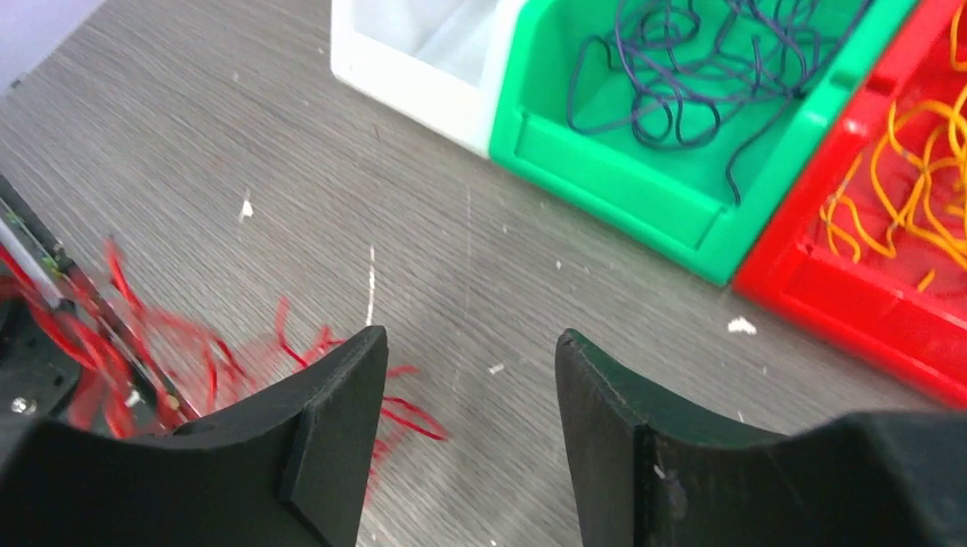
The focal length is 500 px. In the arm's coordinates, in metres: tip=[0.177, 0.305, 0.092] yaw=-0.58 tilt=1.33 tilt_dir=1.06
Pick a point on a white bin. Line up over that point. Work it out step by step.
White bin: pixel (445, 51)
Where the gripper would land: (518, 394)
Offset right in the picture ~ -0.036 m
Offset up in the picture ~ 0.214 m
Picture right, in the arm's axes = (cos(yaw), sin(yaw)) = (cos(-0.58), sin(-0.58)) = (0.836, -0.548)
Picture up, in the arm's axes = (-sin(yaw), cos(yaw)) = (0.548, 0.836)
Move = offset right * picture right + offset up * picture up = -0.036 * (0.836, -0.548) + 0.214 * (0.548, 0.836) = (0.087, 0.199) m
New position = tip + move = (0.177, 0.305) + (0.087, 0.199) = (0.264, 0.504) m
Distance to move = sqrt(0.087**2 + 0.199**2) = 0.217 m
Lined up before the move (within 0.02 m)? 0.217 >= 0.02, so no
